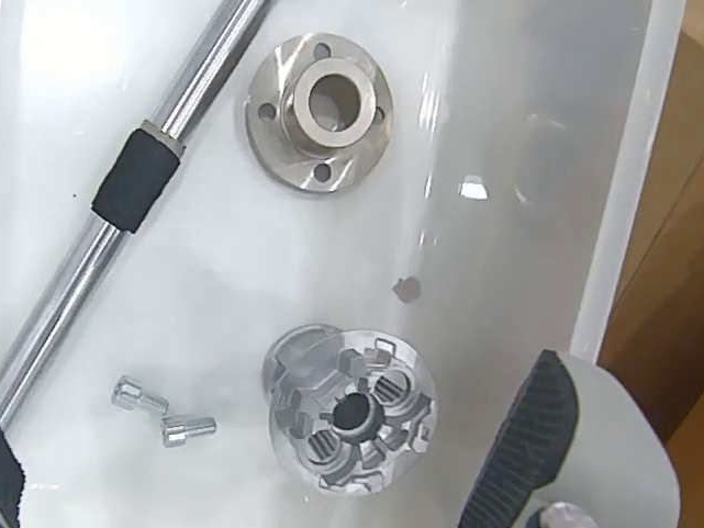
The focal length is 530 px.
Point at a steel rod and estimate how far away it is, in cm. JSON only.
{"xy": [205, 49], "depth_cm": 19.4}
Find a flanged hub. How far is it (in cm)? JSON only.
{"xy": [319, 112], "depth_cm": 19.5}
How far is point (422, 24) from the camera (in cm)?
20.8
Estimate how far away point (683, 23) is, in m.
0.229
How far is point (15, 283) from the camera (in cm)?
20.6
